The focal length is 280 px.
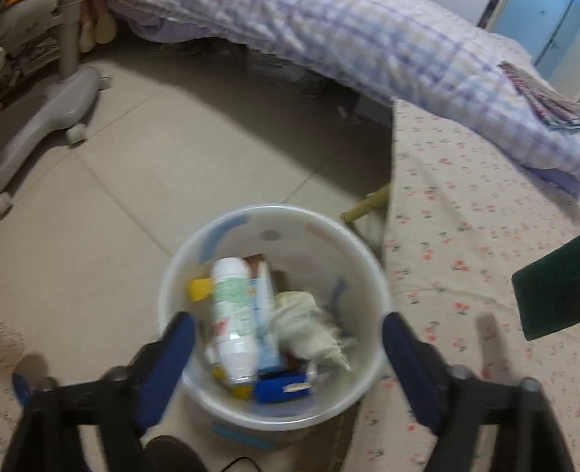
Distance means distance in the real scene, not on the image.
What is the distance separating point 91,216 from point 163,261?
22.9 cm

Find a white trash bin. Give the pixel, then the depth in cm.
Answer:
(344, 385), 19.4 cm

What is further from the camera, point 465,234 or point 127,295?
point 127,295

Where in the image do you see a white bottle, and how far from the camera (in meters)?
[231,317], 0.219 meters

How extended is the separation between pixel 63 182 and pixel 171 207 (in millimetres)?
351

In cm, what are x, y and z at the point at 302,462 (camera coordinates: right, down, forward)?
(2.4, 40.0, 37.4)

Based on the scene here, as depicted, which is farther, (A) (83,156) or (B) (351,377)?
(A) (83,156)

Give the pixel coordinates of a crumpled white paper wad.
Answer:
(313, 330)

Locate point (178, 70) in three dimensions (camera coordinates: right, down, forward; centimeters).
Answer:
(-41.5, -62.3, 85.1)

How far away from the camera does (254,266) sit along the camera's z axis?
0.28 meters

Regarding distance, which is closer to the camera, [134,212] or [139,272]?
[139,272]

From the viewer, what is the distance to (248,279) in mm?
251

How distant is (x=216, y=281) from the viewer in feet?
0.79

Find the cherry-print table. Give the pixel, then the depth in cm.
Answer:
[480, 240], 25.7 cm

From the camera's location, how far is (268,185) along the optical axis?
0.65 metres

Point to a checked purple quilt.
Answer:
(344, 27)

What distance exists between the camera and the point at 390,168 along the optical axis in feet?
2.51

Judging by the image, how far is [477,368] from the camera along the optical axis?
187mm

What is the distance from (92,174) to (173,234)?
12.40 inches

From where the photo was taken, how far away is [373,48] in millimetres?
432

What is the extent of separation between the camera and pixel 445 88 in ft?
1.31

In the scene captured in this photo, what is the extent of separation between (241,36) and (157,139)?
353 mm
